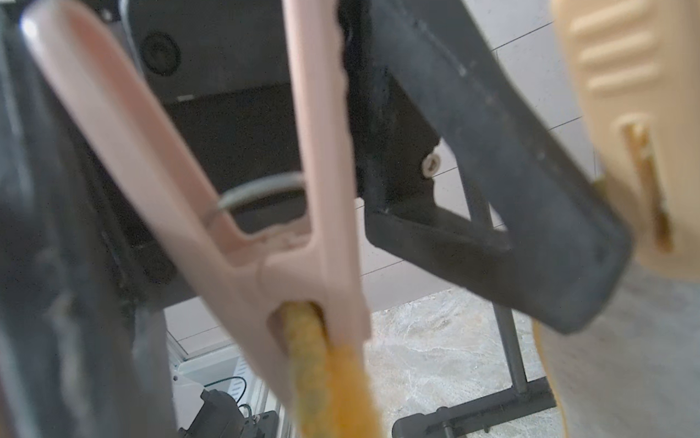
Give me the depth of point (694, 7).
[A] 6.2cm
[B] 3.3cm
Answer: [A] 6.2cm
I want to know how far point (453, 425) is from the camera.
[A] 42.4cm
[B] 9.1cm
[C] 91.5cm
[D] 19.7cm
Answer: [A] 42.4cm
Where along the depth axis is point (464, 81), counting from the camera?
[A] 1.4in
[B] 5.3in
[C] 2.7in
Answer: [C] 2.7in
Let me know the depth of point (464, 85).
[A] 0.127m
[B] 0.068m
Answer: [B] 0.068m
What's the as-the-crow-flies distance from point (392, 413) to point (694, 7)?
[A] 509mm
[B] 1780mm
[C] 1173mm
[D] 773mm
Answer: [A] 509mm
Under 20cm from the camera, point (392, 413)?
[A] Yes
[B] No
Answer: [B] No
